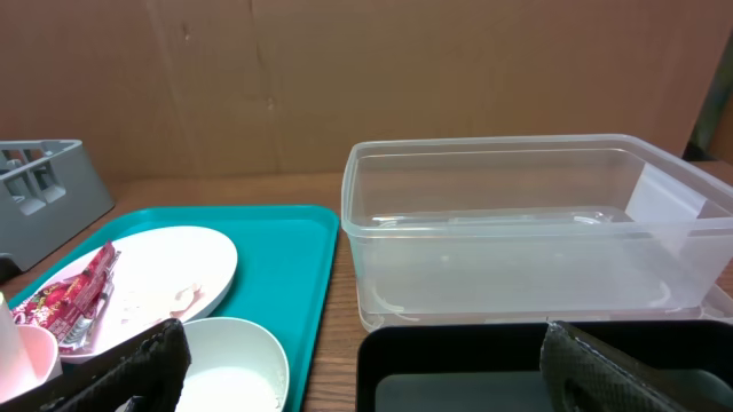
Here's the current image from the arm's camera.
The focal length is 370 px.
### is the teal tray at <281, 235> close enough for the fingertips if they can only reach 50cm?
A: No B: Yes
B

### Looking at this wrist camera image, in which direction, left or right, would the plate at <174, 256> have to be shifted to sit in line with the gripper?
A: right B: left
A

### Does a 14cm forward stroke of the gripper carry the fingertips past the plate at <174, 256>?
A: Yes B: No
B

